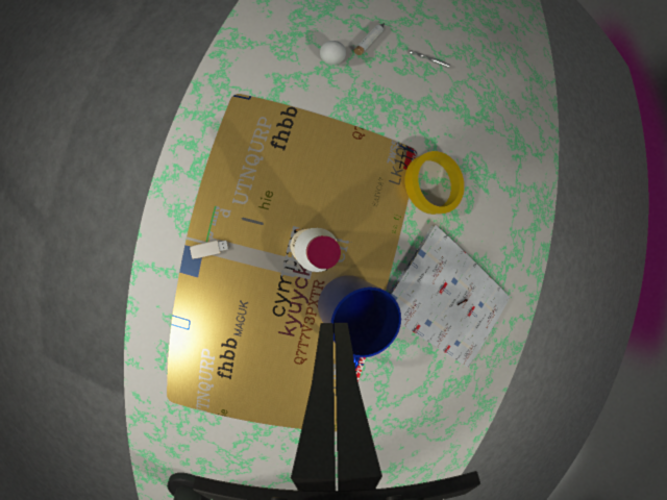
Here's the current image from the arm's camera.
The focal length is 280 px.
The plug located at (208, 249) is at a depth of 0.344 metres.
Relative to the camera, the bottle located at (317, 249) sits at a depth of 0.246 metres.
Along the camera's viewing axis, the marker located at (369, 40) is 0.364 metres out.
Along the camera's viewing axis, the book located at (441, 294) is 0.417 metres out.
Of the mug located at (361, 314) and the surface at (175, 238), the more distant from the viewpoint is the mug located at (361, 314).
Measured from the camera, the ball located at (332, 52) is 0.333 metres away.
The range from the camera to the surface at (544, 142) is 0.475 metres.
